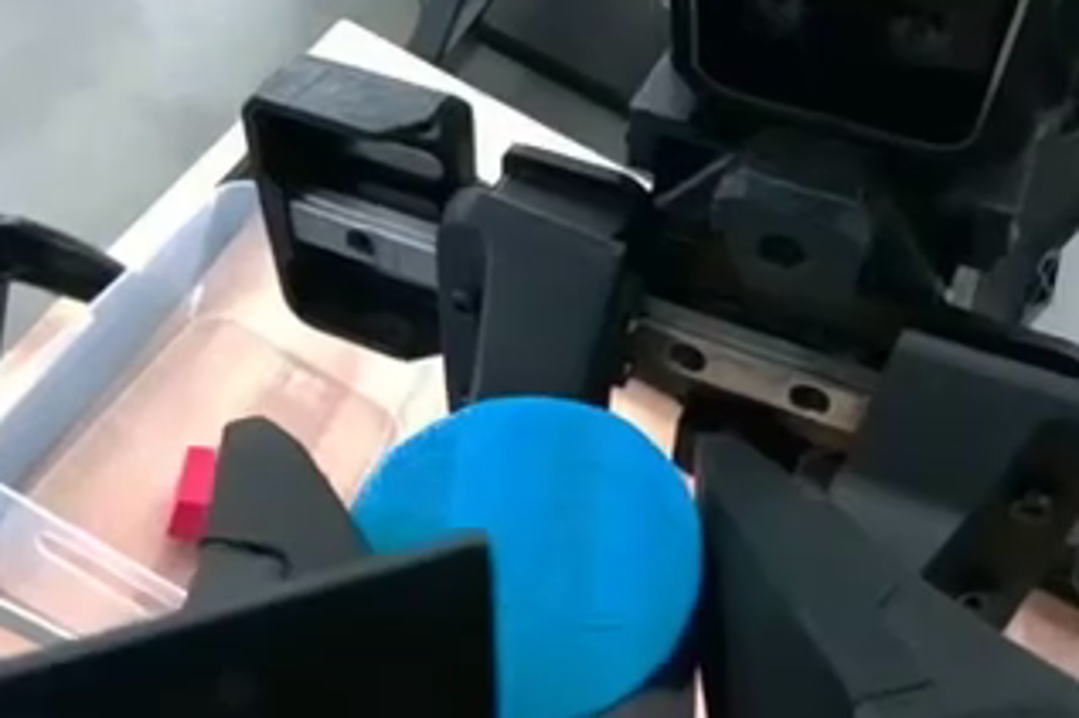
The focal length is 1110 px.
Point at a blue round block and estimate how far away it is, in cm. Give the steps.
Location: (536, 471)
Endpoints: (456, 413), (649, 681)
Apparent span = sqrt((649 - 456)^2 + (681 - 413)^2) = 330 px
True span: about 2.8 cm
Distance = focal length * true span / apparent span = 1110 * 2.8 / 330 = 9.4 cm
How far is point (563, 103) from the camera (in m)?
1.803
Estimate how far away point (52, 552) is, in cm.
38.2
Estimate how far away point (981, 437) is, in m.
0.160
